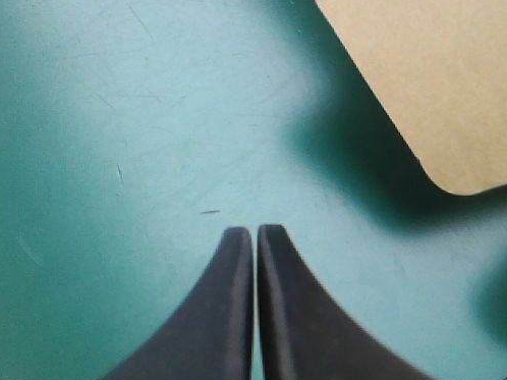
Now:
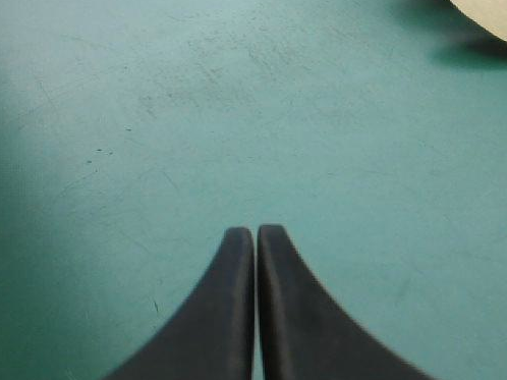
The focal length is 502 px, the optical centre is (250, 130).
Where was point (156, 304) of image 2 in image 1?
[120, 169]
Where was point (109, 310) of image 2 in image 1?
[66, 171]
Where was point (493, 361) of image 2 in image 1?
[478, 257]
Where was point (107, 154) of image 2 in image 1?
out of view
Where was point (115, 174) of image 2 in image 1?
[72, 5]
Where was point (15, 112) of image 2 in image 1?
out of view
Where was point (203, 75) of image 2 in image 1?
out of view
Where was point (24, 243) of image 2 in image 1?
out of view
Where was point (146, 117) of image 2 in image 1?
out of view
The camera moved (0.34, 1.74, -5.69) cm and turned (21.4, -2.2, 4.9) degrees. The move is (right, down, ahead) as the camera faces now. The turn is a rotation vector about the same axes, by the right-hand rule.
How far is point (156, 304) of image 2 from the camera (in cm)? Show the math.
Same point in image 1: (120, 169)
Lens distortion: small
Without the rotation = (120, 169) rotated by (-21.4, 2.2, -4.9) degrees = (140, 383)
Shift in y = 383 − 304 = 79 px
Pixels from centre = 383 − 130 = 253 px
Depth = (focal length × move down − pixels from centre × move ahead) ÷ shift = (502 × 1.74 − 253 × (-5.69)) ÷ 79 = (873.48 − (-1439.57)) ÷ 79 = 2313.05 ÷ 79 = 29.3 cm
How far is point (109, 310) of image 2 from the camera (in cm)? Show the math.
Same point in image 1: (66, 171)
Lens distortion: small
Without the rotation = (66, 171) rotated by (-21.4, 2.2, -4.9) degrees = (81, 391)
Shift in y = 391 − 310 = 81 px
Pixels from centre = 391 − 130 = 261 px
Depth = (focal length × move down − pixels from centre × move ahead) ÷ shift = (502 × 1.74 − 261 × (-5.69)) ÷ 81 = (873.48 − (-1485.09)) ÷ 81 = 2358.57 ÷ 81 = 29.1 cm
